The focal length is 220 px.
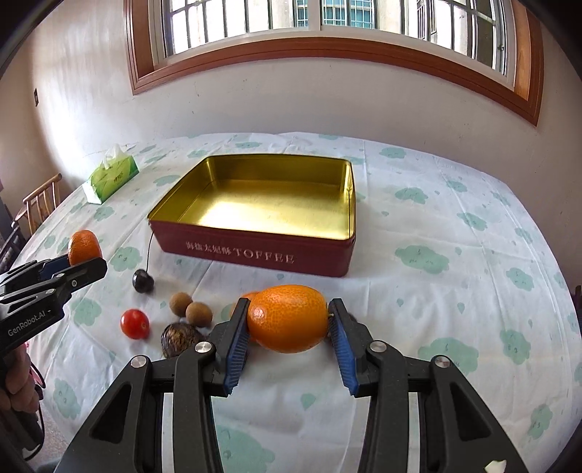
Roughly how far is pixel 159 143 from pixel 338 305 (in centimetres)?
79.6

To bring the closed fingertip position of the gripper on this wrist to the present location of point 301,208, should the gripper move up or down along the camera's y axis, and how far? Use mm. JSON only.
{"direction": "up", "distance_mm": 89}

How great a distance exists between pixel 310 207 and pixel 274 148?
0.242m

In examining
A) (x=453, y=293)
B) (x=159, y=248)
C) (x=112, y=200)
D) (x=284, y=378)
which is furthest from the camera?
(x=112, y=200)

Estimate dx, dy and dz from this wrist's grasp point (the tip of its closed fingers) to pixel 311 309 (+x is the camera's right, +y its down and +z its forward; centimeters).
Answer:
(0.8, -0.9, -3.3)

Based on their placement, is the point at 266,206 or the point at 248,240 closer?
the point at 248,240

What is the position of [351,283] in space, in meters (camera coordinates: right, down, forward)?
(0.062, 0.037, 0.215)

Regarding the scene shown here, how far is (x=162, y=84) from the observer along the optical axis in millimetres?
601

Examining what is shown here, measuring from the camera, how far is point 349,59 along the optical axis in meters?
0.442

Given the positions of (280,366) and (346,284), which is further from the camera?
(346,284)

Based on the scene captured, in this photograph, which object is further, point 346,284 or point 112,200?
point 112,200

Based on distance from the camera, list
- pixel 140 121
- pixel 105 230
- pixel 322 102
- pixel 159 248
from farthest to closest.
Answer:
1. pixel 140 121
2. pixel 322 102
3. pixel 105 230
4. pixel 159 248

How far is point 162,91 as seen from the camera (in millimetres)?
624

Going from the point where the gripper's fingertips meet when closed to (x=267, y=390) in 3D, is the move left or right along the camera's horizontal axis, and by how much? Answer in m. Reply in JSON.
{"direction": "left", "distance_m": 0.019}

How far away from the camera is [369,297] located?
203mm

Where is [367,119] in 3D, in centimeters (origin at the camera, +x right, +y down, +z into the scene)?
(22.7, -37.3, 55.0)

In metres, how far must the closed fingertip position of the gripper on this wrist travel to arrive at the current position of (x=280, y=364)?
0.068

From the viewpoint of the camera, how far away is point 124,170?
403mm

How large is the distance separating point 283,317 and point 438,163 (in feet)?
1.750

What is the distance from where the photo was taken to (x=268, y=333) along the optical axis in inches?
3.67

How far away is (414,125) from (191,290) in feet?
2.244

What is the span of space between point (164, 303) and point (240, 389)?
0.394ft

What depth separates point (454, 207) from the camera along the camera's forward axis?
306 mm

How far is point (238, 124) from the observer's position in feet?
2.207

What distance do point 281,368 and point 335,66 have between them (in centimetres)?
68.9

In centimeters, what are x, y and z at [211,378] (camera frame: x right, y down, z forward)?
(-2.5, 4.2, 6.0)

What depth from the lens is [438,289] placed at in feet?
0.660
